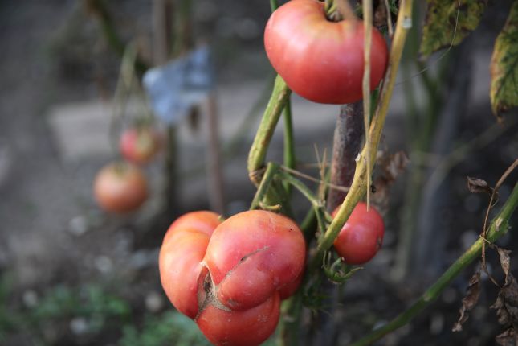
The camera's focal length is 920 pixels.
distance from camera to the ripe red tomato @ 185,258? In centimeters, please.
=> Around 60.7 centimeters.
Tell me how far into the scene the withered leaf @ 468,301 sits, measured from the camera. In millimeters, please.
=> Close to 631 millimeters.
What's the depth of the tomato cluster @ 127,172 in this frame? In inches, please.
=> The depth is 50.3 inches.
